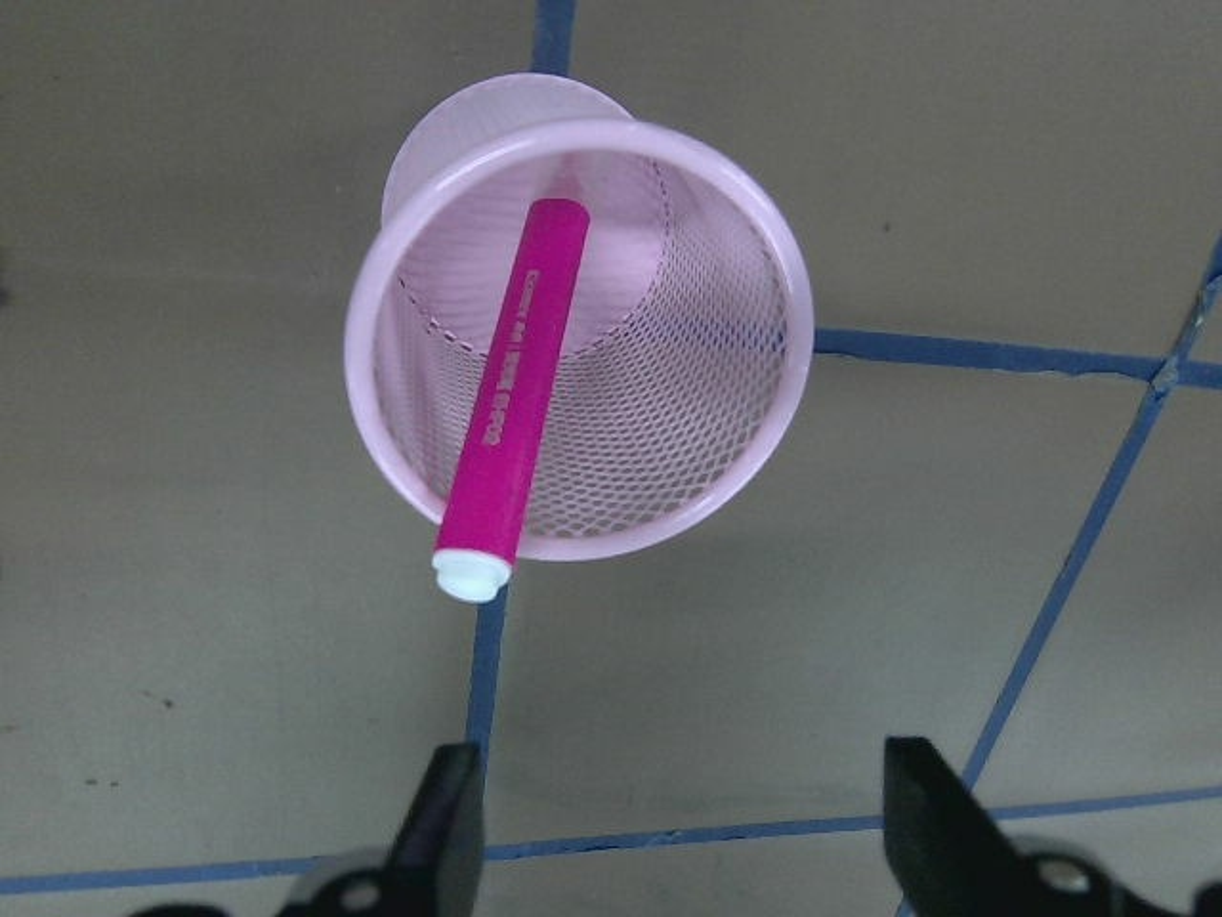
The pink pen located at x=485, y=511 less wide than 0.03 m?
yes
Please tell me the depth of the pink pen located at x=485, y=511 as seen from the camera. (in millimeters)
170 mm
